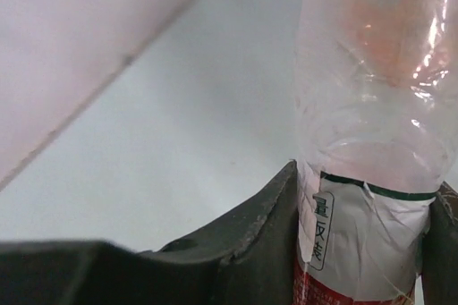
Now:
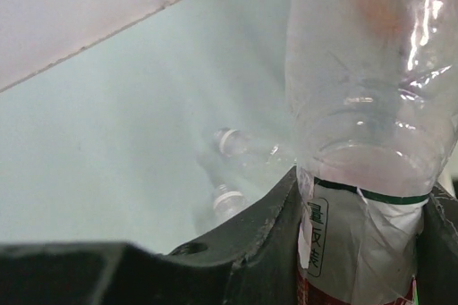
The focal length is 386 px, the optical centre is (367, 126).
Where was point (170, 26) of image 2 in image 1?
[140, 90]
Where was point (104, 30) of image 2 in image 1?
[68, 106]
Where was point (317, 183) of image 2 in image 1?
moved
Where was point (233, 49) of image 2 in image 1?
[220, 116]
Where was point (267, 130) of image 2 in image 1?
hidden
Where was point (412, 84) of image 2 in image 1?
moved
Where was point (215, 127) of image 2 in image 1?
hidden
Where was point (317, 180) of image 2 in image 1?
moved
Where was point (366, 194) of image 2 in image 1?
moved
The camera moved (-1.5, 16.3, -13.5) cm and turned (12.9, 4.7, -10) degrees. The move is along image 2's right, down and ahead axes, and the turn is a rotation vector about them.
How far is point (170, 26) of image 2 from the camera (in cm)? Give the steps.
In image 1: (140, 90)
Lens distortion: small
Corrected for the turn = (140, 90) rotated by (-12.9, -4.7, 10) degrees = (100, 134)
Shift in y = 134 - 26 = 108 px
Pixels from centre = 134 - 126 = 8 px
Depth = (focal length · move down - pixels from centre · move ahead) / shift = (386 · 16.3 - 8 · (-13.5)) / 108 = (6291.8 - (-108)) / 108 = 6399.8 / 108 = 59.3 cm
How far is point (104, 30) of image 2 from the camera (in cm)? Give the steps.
In image 1: (68, 106)
Lens distortion: small
Corrected for the turn = (68, 106) rotated by (-12.9, -4.7, 10) degrees = (15, 136)
Shift in y = 136 - 30 = 106 px
Pixels from centre = 136 - 126 = 10 px
Depth = (focal length · move down - pixels from centre · move ahead) / shift = (386 · 16.3 - 10 · (-13.5)) / 106 = (6291.8 - (-135)) / 106 = 6426.8 / 106 = 60.6 cm
